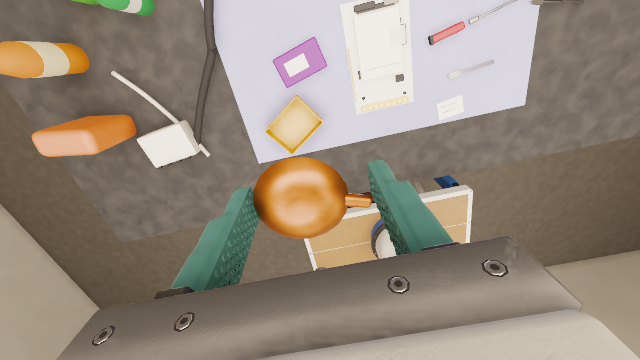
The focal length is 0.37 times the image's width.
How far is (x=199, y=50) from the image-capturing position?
2.066ft

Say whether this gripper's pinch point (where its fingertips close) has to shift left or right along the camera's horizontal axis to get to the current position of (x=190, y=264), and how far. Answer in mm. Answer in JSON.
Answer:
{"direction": "left", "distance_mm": 44}

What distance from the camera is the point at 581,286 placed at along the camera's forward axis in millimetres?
1881

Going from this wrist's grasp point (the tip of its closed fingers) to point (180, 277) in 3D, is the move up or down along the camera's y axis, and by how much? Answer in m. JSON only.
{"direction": "down", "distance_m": 0.030}

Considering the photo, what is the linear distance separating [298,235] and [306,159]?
0.047m

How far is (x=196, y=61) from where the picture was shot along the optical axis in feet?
2.101

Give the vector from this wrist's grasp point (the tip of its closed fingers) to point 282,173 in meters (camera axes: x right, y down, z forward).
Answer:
(-0.015, -0.008, -0.019)

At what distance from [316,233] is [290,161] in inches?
1.83

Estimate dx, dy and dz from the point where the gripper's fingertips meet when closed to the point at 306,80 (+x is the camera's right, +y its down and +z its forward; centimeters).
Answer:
(-3.0, -26.5, 51.1)

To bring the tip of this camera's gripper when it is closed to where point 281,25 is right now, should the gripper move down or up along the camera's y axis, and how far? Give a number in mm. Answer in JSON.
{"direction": "up", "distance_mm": 373}

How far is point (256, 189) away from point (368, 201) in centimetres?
6.4

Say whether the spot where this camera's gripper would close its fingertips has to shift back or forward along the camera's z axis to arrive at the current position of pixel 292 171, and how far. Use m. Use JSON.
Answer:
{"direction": "back", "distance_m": 0.019}

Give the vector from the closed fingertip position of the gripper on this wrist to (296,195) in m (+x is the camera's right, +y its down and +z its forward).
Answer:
(-0.007, 0.003, -0.016)

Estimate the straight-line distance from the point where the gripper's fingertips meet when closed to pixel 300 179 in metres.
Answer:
0.021

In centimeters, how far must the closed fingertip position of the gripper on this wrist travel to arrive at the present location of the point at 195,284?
8.1

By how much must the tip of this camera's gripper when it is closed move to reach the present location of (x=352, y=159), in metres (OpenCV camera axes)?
(0.105, -0.068, 0.625)

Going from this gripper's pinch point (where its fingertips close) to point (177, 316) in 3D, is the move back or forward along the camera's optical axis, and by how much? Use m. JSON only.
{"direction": "back", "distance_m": 0.091}

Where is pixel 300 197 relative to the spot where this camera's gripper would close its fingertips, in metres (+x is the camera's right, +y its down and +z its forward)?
(-0.005, 0.004, -0.016)

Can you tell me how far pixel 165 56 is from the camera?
63.3cm

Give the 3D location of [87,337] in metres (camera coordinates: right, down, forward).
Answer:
(-0.057, 0.038, 0.062)
